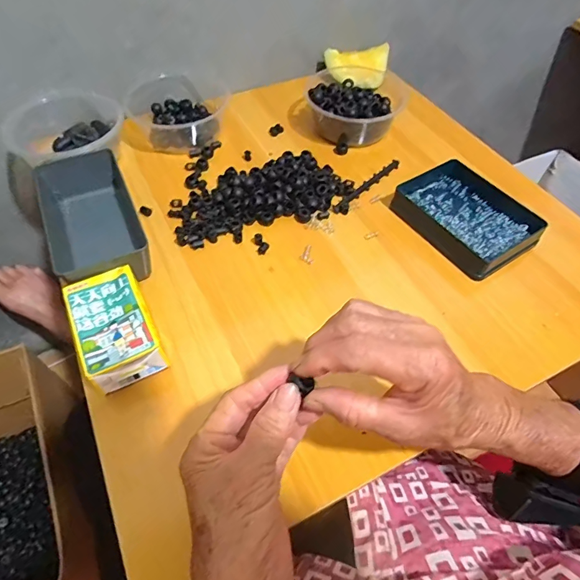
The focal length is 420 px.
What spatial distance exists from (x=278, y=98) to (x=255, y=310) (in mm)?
417

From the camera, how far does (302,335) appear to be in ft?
1.363

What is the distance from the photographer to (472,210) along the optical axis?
20.35 inches

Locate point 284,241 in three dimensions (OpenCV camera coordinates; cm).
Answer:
(-0.7, -5.7, 48.7)

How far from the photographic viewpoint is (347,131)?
1.994ft

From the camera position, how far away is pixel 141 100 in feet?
1.999

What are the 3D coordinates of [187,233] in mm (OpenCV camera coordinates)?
(-121, -66, 490)

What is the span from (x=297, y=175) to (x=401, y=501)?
0.383 metres

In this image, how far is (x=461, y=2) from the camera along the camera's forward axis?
79.5 centimetres

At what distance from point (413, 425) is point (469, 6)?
2.908ft

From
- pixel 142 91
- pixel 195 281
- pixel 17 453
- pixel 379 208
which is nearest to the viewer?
pixel 195 281

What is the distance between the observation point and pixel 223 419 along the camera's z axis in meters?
0.260

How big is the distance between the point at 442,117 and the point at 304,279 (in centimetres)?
39.3

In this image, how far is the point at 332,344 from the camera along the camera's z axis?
247 mm

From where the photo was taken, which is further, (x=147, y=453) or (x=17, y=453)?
(x=17, y=453)

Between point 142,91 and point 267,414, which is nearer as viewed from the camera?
point 267,414

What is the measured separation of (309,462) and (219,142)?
44.8cm

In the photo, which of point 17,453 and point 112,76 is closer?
point 112,76

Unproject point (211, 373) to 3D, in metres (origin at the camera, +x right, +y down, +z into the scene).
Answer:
(-0.074, 0.079, 0.390)

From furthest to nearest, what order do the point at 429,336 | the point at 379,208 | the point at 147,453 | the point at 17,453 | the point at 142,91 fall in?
the point at 17,453 > the point at 142,91 > the point at 379,208 > the point at 147,453 > the point at 429,336

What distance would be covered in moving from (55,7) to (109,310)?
397 millimetres

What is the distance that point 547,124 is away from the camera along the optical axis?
1.479m

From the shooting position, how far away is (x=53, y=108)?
1.849ft
